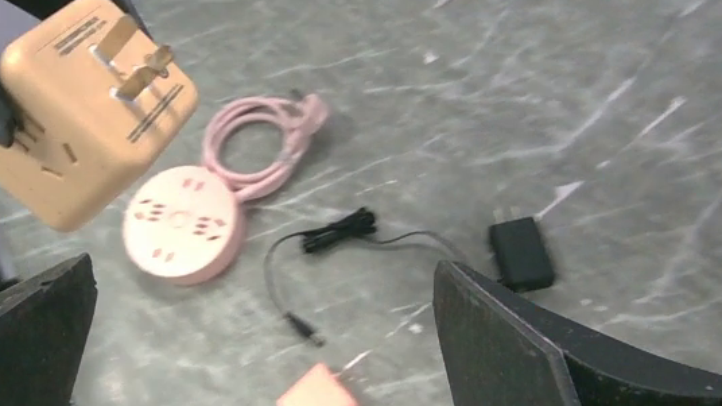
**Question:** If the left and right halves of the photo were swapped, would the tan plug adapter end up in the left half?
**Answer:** No

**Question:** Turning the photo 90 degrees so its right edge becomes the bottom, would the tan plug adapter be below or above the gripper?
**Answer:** Above

